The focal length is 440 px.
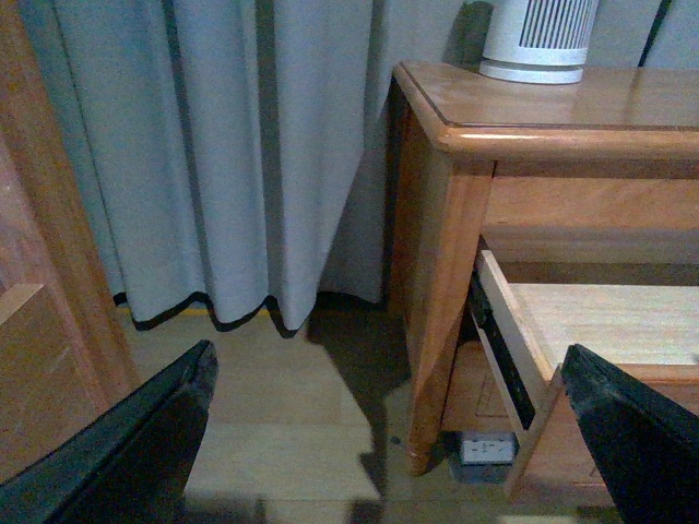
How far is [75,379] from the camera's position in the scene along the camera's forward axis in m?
0.445

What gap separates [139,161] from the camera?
27.44 inches

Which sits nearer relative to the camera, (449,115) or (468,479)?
(449,115)

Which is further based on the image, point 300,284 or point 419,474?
point 300,284

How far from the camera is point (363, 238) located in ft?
2.736

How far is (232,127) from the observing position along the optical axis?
0.665 m

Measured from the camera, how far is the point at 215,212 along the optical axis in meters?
0.733

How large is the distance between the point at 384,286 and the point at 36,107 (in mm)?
666

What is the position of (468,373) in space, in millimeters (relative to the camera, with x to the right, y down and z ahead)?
(140, 125, 514)

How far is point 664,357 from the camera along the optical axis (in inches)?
13.40

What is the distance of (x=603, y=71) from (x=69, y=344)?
0.787 m

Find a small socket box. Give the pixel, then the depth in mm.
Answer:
(486, 448), 632 mm

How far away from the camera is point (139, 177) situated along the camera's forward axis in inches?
27.88

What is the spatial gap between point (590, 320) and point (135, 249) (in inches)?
27.69

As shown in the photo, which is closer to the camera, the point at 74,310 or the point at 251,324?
the point at 74,310

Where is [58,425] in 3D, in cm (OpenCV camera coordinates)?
(-27.5, 14.9, 40.9)

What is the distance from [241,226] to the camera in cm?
75.9

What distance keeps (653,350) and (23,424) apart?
0.520m
